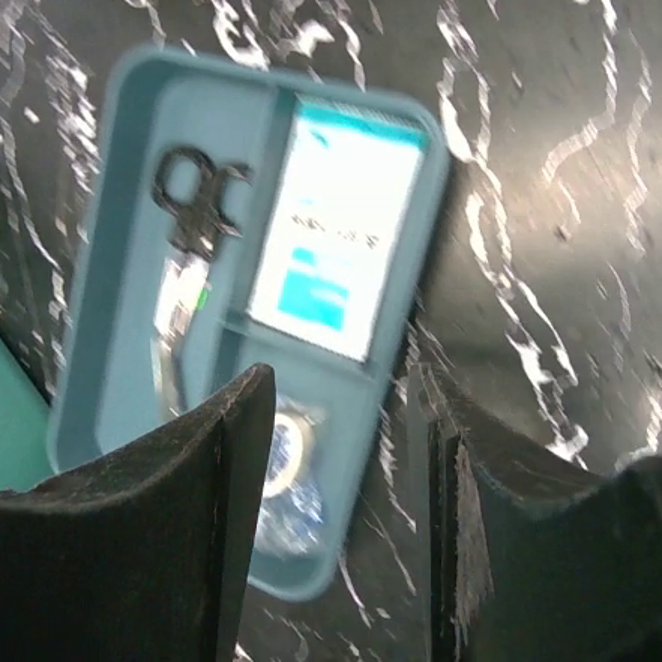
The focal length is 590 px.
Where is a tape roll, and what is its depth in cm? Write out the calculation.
Location: (291, 440)
Edge pixels: (284, 490), (296, 414)
Apparent span = sqrt((296 - 284)**2 + (490 - 414)**2) = 77 px
Actual span ~ 3.4 cm
Depth = focal length * actual span / apparent span = 590 * 3.4 / 77 = 26.1 cm
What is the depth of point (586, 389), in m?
0.235
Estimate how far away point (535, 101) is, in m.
0.232
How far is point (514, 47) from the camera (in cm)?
23.2
